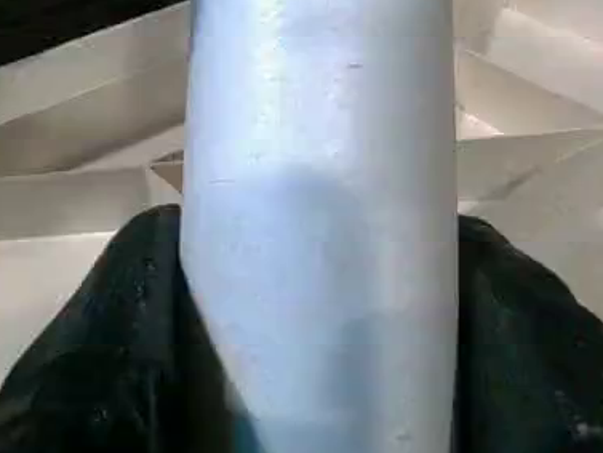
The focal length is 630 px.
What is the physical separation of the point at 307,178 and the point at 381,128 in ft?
0.038

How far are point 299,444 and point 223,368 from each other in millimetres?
13

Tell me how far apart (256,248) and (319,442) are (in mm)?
25

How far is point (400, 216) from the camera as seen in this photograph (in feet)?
0.271

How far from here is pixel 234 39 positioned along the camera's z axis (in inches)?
3.40

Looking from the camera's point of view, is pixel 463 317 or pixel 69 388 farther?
pixel 463 317

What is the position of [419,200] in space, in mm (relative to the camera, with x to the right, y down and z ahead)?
(15, -3, 84)

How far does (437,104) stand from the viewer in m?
0.088

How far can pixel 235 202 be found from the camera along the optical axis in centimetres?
8.4

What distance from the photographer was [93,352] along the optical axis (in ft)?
0.223

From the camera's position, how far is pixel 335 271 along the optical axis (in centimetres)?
8.0

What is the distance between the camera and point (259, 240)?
0.267ft

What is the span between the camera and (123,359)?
0.224 feet

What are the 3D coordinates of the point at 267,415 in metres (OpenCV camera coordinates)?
(-0.004, 0.023, 0.080)

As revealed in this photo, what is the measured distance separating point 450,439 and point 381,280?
0.076 ft

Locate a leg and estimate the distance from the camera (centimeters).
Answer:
(325, 127), 8.2 centimeters
